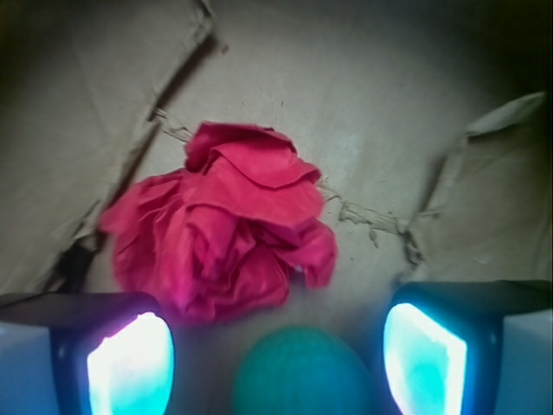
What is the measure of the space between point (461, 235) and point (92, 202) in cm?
13.1

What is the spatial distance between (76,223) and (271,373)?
0.072 meters

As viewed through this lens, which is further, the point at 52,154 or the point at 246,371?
the point at 52,154

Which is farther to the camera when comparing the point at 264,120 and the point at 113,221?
the point at 264,120

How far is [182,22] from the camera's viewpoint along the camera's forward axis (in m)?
0.104

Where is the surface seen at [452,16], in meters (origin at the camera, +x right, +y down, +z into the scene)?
(0.075, -0.078, 0.104)

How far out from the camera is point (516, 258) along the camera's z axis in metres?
0.099

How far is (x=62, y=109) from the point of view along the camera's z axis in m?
0.102

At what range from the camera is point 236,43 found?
10.9 cm

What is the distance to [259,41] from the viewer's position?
0.357ft

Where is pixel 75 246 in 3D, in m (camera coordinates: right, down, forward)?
(-0.059, 0.011, 0.087)

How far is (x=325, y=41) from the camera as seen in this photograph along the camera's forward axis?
10.9 centimetres

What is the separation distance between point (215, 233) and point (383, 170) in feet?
0.242

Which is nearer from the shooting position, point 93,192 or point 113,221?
point 113,221

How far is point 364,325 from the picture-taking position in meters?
0.098

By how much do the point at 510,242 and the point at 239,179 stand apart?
0.346 ft

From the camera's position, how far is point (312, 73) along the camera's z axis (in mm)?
108

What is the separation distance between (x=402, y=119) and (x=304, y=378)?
0.312 feet

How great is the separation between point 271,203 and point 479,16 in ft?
0.387

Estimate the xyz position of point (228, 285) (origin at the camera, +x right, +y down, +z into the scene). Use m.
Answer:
(-0.009, 0.018, 0.071)

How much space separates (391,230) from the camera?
0.331 feet
